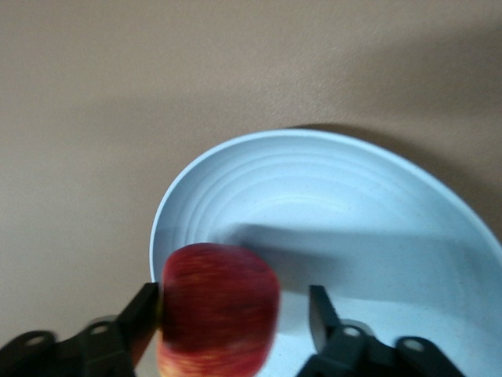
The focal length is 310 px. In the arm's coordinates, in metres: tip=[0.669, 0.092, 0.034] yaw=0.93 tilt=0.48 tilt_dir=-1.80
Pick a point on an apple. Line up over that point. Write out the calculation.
Apple: pixel (220, 290)
Where the gripper would land: (234, 306)
Offset right in the picture ≈ 0.003 m
Offset up in the picture ≈ 0.022 m
Picture right, in the arm's axes = (cos(yaw), sin(yaw)) = (cos(0.93), sin(0.93)) = (0.598, 0.802)
Picture up, in the arm's axes = (-sin(yaw), cos(yaw)) = (-0.802, 0.598)
Move = offset right * picture right + offset up * picture up = 0.003 * (0.598, 0.802) + 0.022 * (-0.802, 0.598) = (-0.016, 0.016) m
Target = tip + move = (0.669, 0.092) + (-0.016, 0.016) = (0.653, 0.108) m
Distance to move = sqrt((-0.016)^2 + 0.016^2) = 0.023 m
Lined up to begin with (within 0.02 m)? 0.023 >= 0.02, so no
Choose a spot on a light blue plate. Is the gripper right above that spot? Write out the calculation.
Light blue plate: pixel (342, 215)
Where the gripper would land: (234, 306)
Offset right in the picture ≈ 0.049 m
Offset up in the picture ≈ 0.049 m
Picture right, in the arm's axes = (cos(yaw), sin(yaw)) = (cos(0.93), sin(0.93)) = (0.598, 0.802)
Picture up, in the arm's axes = (-sin(yaw), cos(yaw)) = (-0.802, 0.598)
Move = offset right * picture right + offset up * picture up = 0.049 * (0.598, 0.802) + 0.049 * (-0.802, 0.598) = (-0.010, 0.069) m
Target = tip + move = (0.669, 0.092) + (-0.010, 0.069) = (0.659, 0.161) m
Distance to move = sqrt((-0.010)^2 + 0.069^2) = 0.070 m
Lined up (within 0.02 m)? 0.070 >= 0.02, so no
